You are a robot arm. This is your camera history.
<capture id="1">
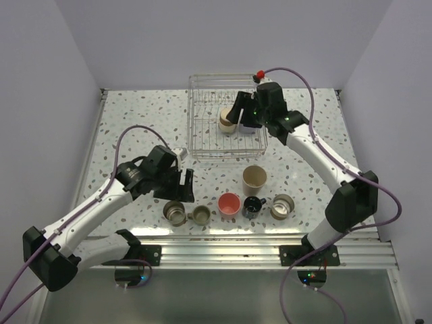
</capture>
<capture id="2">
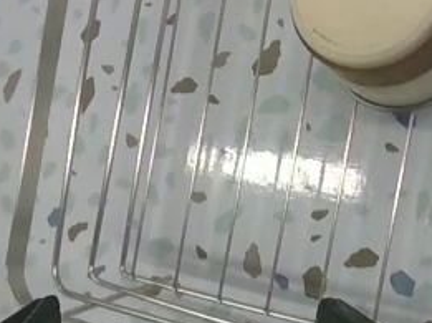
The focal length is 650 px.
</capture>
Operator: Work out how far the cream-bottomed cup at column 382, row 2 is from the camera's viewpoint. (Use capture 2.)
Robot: 26.5 cm
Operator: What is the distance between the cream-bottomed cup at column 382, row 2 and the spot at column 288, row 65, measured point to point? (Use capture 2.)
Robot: 13.9 cm
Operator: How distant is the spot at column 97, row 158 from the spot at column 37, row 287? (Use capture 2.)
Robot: 10.5 cm
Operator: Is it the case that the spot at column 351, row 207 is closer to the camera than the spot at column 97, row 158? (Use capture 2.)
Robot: yes
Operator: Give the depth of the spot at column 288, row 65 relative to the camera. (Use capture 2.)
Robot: 40.3 cm
